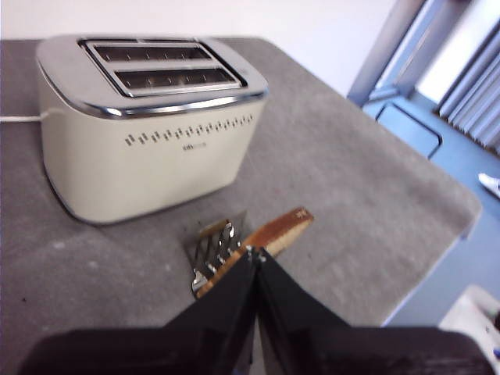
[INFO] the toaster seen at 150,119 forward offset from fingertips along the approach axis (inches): 9.2
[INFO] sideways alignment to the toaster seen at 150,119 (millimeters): left 103
